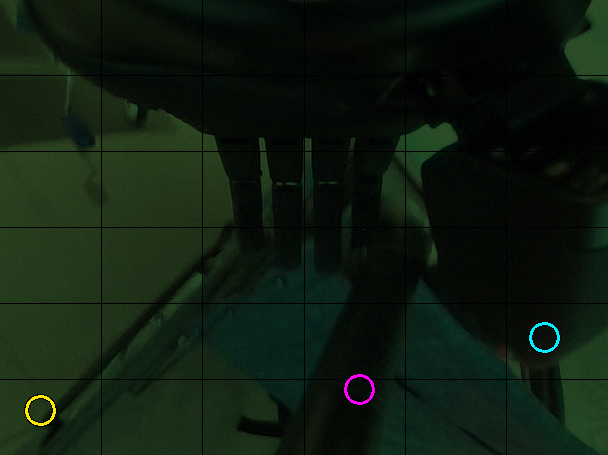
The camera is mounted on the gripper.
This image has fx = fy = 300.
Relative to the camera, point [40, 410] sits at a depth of 55.4cm.
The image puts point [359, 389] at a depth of 7.3cm.
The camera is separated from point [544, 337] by 5.6cm.
